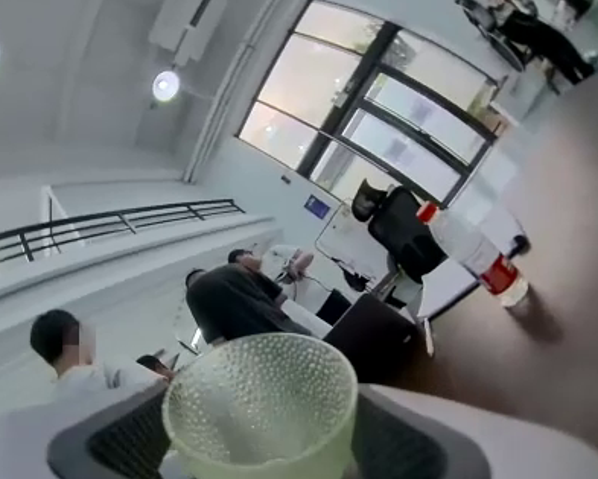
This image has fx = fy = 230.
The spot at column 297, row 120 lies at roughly 4.3 metres from the camera.
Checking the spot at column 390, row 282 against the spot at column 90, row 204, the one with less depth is the spot at column 90, row 204.
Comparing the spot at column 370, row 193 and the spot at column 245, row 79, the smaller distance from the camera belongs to the spot at column 370, row 193.
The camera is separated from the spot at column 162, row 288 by 2.5 metres.
